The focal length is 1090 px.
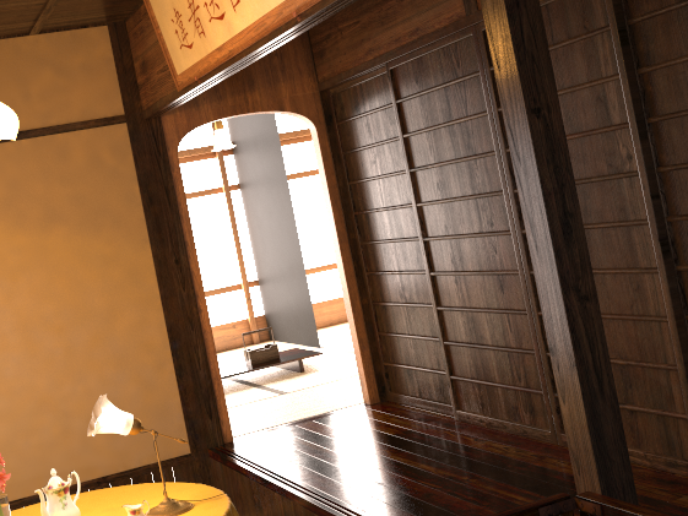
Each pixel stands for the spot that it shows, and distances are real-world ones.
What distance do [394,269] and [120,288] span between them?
1.63 metres

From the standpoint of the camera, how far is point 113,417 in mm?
5339

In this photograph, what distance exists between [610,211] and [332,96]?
2678 mm

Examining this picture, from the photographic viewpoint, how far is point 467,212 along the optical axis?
219 inches

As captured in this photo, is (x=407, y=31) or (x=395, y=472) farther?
(x=407, y=31)

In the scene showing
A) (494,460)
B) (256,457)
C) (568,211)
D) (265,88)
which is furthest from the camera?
(265,88)

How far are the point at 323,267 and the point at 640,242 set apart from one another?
7.12 metres

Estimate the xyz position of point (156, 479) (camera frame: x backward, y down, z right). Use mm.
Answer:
(-6366, 1301, -1100)

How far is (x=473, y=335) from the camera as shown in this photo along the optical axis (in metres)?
5.76

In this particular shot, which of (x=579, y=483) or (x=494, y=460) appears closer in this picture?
(x=579, y=483)

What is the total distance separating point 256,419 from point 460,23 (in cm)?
310

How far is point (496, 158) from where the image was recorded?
5223 mm

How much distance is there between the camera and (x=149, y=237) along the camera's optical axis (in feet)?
20.9

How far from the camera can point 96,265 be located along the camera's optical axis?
6.25 metres

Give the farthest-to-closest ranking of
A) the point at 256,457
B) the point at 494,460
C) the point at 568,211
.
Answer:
the point at 256,457 > the point at 494,460 > the point at 568,211

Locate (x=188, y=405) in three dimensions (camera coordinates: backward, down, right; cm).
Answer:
(-645, 87, -93)

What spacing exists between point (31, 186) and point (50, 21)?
0.95 meters

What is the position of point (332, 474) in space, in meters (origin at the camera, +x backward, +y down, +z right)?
(-5.40, 1.06, -0.06)

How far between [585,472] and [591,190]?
192cm

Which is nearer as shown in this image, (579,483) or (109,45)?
(579,483)

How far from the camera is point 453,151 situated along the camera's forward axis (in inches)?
219

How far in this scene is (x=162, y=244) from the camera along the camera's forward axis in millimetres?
6405

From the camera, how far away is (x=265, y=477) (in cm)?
558
